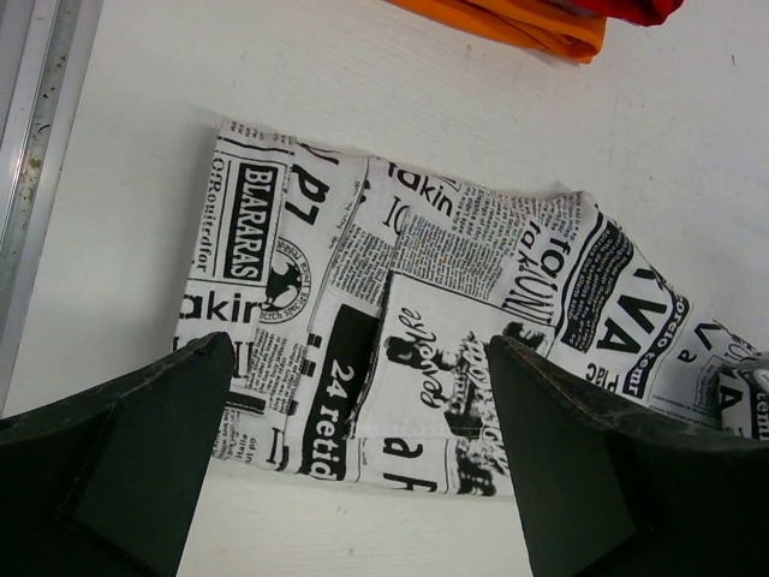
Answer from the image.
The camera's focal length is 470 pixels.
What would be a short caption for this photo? Gripper above newspaper-print fabric
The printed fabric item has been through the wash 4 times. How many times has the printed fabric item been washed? It has been washed 4 times.
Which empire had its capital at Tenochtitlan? The Aztec Empire
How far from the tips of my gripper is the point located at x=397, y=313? My estimate: 0.139 metres.
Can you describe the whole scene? A black-and-white fabric item covered in newspaper-style print lies on a pale surface, with two dark gripper fingers reaching in from the bottom. Folded orange cloth and some red cloth are partly visible at the top, and a metallic-looking strip runs along the left edge.
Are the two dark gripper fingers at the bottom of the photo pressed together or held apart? The gripper fingers are held apart.
